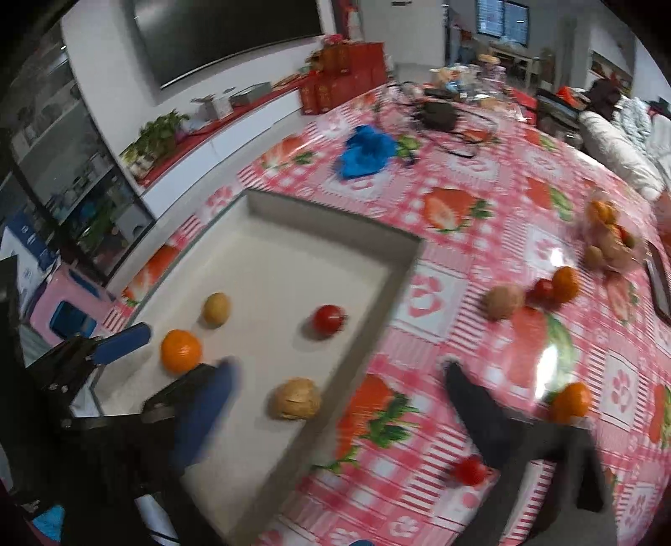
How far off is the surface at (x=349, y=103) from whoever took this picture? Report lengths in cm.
39.8 centimetres
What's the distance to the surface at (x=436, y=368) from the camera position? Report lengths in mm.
174 millimetres
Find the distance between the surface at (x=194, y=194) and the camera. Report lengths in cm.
132.5 centimetres
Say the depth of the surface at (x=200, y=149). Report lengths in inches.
48.9 inches
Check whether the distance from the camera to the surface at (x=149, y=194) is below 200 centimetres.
yes
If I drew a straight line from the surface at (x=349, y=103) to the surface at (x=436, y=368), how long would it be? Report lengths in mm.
466 millimetres
